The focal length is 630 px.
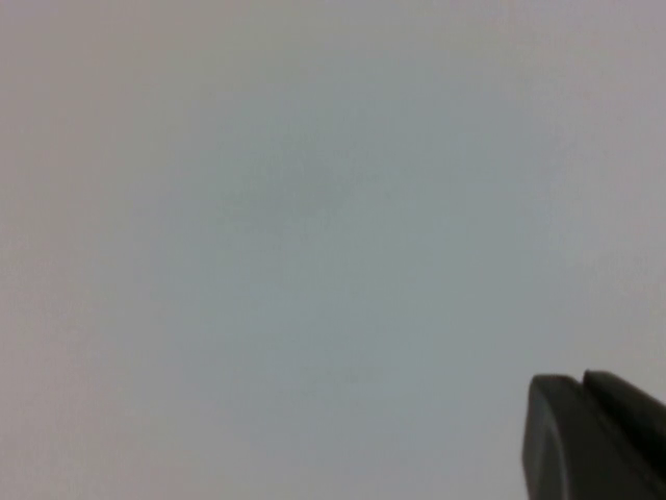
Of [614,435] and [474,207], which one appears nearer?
[614,435]

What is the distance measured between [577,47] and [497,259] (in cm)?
11.2

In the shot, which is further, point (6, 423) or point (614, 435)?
point (6, 423)

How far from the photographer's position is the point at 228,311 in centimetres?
33.5

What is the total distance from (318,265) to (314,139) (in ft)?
0.21

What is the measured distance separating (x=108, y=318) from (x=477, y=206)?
0.662ft

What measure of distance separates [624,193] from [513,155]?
0.06 meters

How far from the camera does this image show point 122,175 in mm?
325

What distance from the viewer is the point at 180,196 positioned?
327 millimetres

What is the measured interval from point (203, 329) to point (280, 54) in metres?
0.15

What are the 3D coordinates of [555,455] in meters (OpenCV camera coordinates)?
(0.031, 0.028, 0.089)

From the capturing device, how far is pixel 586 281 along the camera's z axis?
0.33m

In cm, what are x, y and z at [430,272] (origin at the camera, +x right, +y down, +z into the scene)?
(4.9, 0.8, 33.0)

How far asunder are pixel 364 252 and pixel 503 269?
73mm

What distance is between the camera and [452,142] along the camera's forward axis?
321 millimetres

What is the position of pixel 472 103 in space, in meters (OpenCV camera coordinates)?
(0.069, -0.077, 0.319)

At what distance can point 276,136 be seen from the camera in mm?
322

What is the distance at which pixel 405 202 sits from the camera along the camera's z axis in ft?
1.07

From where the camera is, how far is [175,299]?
1.098 feet

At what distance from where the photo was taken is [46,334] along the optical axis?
339mm

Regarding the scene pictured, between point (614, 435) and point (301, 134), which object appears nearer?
point (614, 435)
